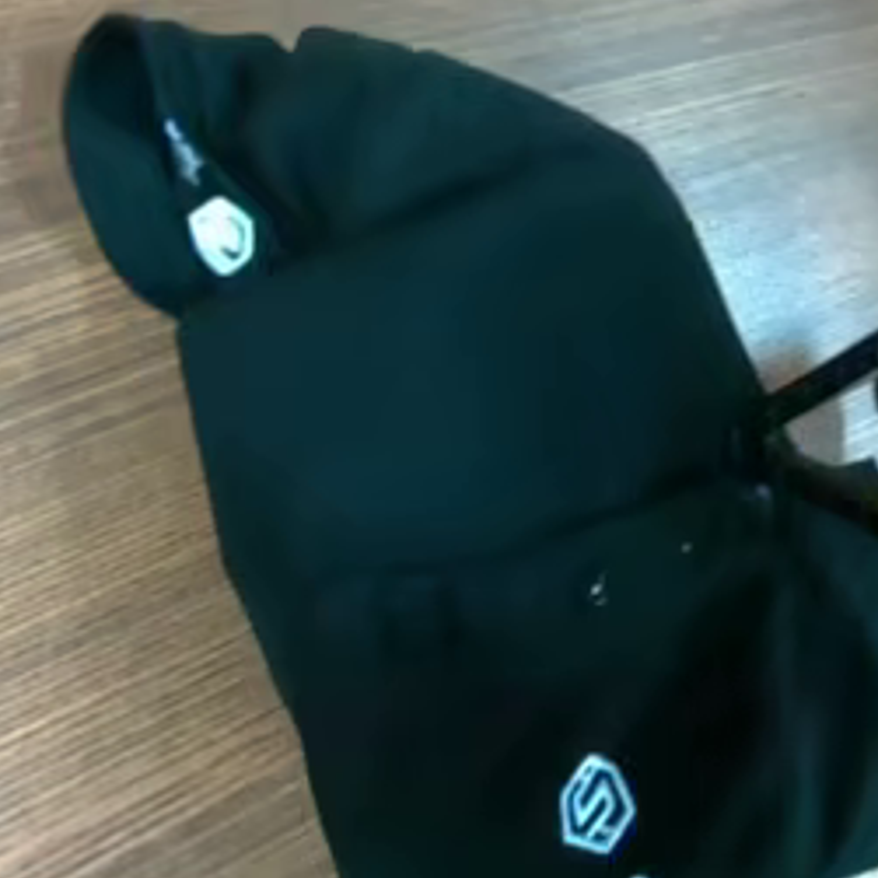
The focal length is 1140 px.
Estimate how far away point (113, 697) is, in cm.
28.1
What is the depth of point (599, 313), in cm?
28.4
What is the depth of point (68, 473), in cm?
28.2
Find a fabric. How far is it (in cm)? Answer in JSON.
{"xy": [582, 634], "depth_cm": 27.3}
